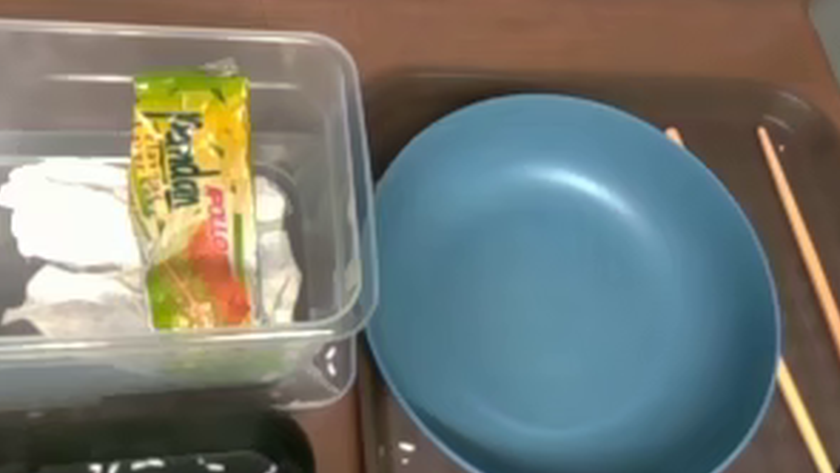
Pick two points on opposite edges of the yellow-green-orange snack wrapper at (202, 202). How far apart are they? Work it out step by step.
Actual span ≈ 4.8 cm
Opposite edges: (132, 202), (252, 202)
Span in the image = 252 - 132 = 120 px
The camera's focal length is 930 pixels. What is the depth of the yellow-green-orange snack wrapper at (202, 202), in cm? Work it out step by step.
Depth = focal length · actual span / span in the image = 930 · 4.8 / 120 = 37.2 cm
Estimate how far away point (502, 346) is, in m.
0.445
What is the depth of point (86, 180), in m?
0.407
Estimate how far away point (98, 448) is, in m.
0.381
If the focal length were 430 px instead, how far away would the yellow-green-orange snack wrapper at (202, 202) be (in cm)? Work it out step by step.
Depth = focal length · actual span / span in the image = 430 · 4.8 / 120 = 17.2 cm
